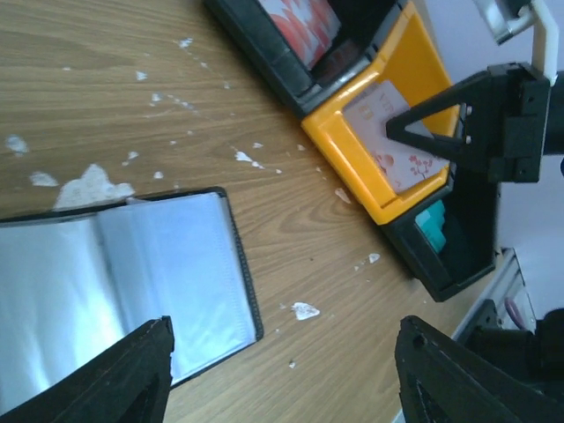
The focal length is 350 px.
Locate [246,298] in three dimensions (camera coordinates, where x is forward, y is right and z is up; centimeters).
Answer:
(21.9, -2.2, -5.3)

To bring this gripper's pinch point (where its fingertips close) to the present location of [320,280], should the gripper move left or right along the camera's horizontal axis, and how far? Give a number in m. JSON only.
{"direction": "right", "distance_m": 0.032}

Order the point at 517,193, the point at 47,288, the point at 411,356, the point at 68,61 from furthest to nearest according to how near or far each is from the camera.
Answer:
the point at 517,193
the point at 68,61
the point at 47,288
the point at 411,356

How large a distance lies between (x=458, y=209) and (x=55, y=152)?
1.351 ft

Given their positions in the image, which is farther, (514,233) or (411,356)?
(514,233)

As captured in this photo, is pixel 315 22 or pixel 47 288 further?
pixel 315 22

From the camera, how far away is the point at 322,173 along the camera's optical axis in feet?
1.02

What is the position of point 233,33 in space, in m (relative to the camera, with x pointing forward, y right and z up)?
(0.245, -0.033, 0.130)

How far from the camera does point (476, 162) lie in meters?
0.25

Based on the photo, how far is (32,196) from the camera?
6.34 inches

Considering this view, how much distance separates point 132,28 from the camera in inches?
8.38

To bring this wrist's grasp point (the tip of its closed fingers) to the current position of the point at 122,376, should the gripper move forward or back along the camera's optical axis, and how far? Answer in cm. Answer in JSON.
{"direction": "back", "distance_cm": 2.4}

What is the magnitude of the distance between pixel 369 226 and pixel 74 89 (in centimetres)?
27.0

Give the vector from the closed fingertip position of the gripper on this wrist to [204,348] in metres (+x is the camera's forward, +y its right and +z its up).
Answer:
(0.095, -0.043, -0.039)

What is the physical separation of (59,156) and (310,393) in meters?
0.22

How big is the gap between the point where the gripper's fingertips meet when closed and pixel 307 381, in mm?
181

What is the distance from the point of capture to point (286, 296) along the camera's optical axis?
255mm

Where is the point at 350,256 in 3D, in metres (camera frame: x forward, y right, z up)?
(0.316, 0.063, -0.038)

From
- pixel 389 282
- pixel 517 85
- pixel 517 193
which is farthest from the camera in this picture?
pixel 517 193

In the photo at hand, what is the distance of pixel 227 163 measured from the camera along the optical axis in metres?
0.24

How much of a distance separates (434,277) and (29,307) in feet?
1.08

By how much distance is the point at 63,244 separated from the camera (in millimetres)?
159

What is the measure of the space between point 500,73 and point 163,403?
0.872 ft

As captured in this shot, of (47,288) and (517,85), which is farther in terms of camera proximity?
(517,85)

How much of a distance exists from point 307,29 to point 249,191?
0.532 ft

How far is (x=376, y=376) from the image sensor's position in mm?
308

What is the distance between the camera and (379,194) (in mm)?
297
